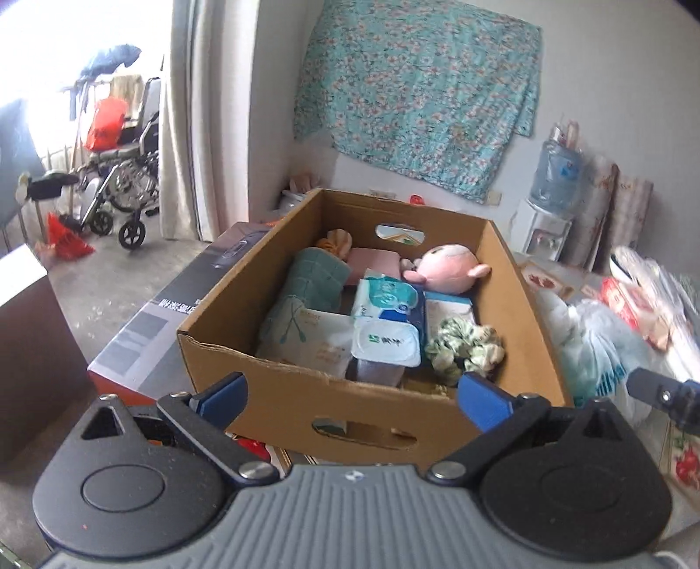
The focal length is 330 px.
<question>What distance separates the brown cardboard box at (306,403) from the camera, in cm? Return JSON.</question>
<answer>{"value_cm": 21.3}</answer>
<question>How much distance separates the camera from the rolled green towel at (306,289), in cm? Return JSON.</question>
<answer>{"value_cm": 36.4}</answer>
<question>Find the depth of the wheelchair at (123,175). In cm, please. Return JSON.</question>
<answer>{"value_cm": 122.1}</answer>
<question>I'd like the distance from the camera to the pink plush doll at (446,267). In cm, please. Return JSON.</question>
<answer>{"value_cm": 44.0}</answer>
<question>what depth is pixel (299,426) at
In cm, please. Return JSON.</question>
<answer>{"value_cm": 23.4}</answer>
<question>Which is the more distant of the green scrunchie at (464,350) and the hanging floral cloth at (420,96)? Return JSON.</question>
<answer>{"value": "hanging floral cloth"}</answer>
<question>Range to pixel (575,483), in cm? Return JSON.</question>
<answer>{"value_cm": 4.7}</answer>
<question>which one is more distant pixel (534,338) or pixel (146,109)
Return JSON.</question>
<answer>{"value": "pixel (146,109)"}</answer>
